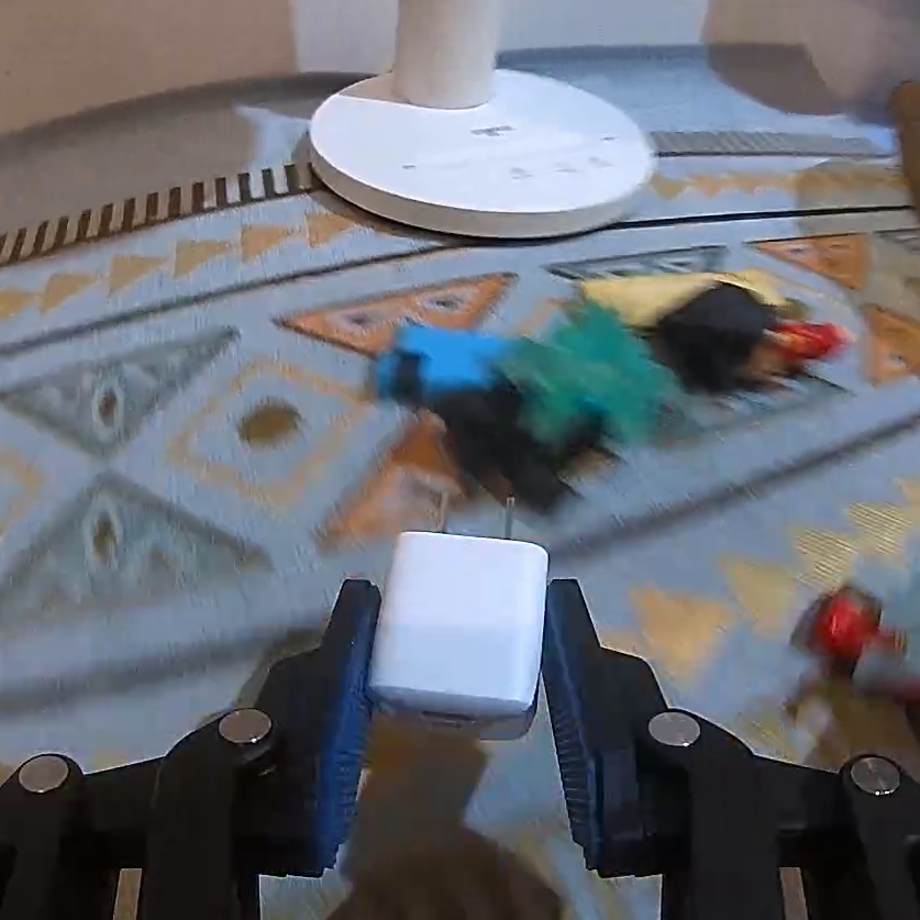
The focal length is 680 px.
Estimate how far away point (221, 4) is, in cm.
28.6
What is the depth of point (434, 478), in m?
0.178
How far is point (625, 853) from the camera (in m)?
0.064
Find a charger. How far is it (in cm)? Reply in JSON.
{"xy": [461, 639], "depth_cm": 9.8}
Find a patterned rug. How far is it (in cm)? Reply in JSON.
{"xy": [46, 463], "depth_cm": 17.1}
